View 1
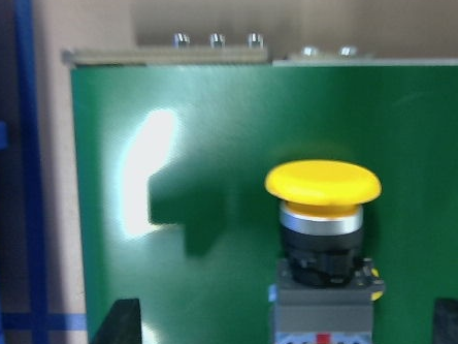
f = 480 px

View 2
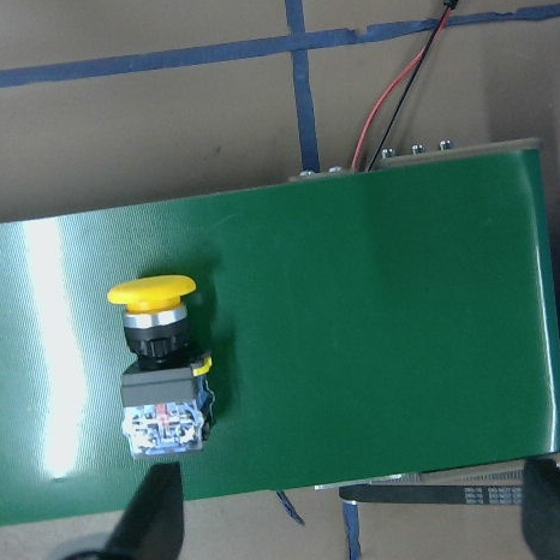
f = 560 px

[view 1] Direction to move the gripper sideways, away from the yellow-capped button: left.
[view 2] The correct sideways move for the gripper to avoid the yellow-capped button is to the right.
